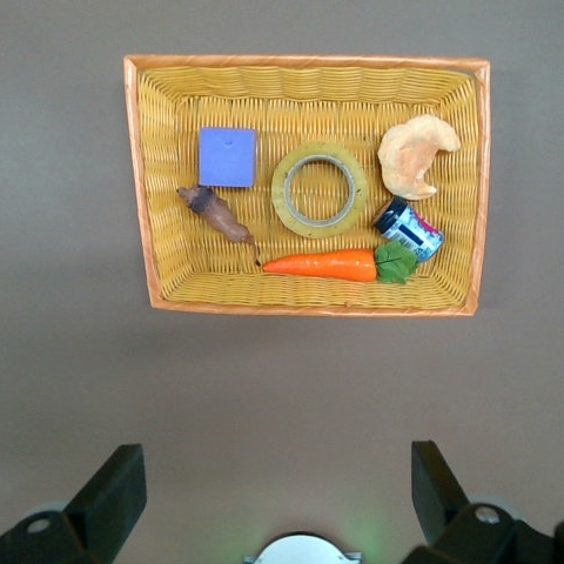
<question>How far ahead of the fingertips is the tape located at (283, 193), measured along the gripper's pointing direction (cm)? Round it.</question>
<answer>roughly 38 cm</answer>
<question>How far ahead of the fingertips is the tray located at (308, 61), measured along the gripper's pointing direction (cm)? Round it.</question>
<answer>roughly 35 cm</answer>
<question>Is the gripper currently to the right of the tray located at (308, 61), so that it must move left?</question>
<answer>no</answer>
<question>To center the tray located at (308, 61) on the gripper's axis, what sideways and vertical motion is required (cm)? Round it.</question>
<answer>1 cm right, 26 cm up</answer>
